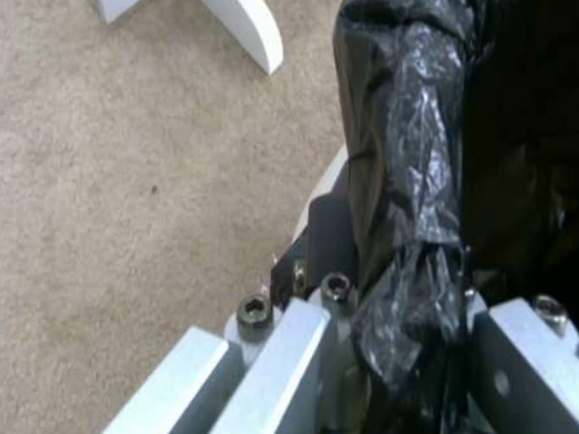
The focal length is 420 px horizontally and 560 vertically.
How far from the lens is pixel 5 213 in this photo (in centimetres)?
38.9

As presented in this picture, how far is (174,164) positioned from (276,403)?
378 millimetres

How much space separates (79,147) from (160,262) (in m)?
0.116

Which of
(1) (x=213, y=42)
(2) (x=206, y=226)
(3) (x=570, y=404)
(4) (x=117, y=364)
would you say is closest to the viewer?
(3) (x=570, y=404)

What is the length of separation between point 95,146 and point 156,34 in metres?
0.116

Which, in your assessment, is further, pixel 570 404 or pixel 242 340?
pixel 242 340

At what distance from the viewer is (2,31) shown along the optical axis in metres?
0.435

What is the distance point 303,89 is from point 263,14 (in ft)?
0.252

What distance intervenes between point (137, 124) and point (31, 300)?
15.0 centimetres

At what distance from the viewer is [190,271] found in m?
0.402

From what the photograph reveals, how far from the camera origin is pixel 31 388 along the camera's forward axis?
0.357 m

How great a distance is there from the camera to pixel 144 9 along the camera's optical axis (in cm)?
47.0

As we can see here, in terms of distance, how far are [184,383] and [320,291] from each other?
4.0 cm

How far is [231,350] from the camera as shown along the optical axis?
0.086m

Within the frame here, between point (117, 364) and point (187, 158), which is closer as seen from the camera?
point (117, 364)

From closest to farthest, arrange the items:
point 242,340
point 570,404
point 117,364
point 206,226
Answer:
point 570,404 → point 242,340 → point 117,364 → point 206,226

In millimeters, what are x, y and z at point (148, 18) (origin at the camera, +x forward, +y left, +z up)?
(467, 154, 165)

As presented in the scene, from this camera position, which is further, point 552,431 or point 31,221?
point 31,221

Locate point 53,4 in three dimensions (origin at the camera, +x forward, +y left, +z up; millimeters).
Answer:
(452, 246, 168)

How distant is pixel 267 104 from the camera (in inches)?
18.30

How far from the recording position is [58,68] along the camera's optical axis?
434 mm

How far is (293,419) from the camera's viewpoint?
2.96 inches

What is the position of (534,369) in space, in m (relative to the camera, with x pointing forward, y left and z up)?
(0.069, -0.042, -0.020)
